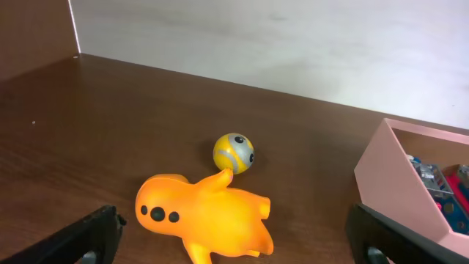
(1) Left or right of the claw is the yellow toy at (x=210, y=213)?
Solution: left
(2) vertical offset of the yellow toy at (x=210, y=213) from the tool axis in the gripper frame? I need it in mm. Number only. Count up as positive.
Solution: -94
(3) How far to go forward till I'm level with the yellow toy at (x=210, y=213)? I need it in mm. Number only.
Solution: 95
